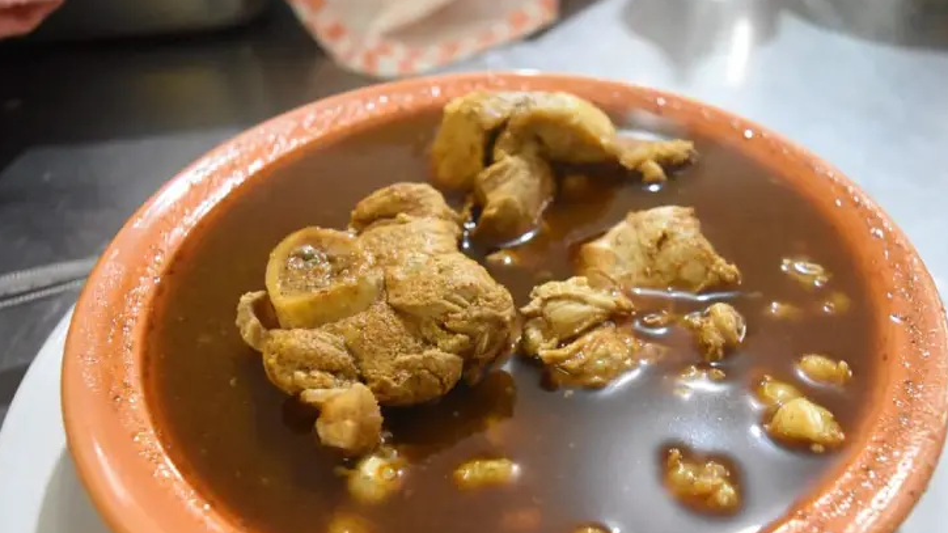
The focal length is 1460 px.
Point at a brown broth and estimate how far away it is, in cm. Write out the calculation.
Pixel: (513, 398)
Edges: (152, 398), (870, 377)
Apparent size = √((870 - 152)² + (398 - 377)²) = 718 px
Real size ≈ 16.0 cm
Depth = focal length × real size / apparent size = 1460 × 16.0 / 718 = 32.5 cm
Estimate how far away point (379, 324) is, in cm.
32.8
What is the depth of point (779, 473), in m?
0.314
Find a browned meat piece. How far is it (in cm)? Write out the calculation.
Pixel: (376, 320)
Edges: (266, 372), (478, 265)
Apparent size = √((478 - 266)² + (372 - 265)²) = 237 px
Real size ≈ 5.4 cm
Depth = focal length × real size / apparent size = 1460 × 5.4 / 237 = 33.3 cm
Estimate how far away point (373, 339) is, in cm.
32.6
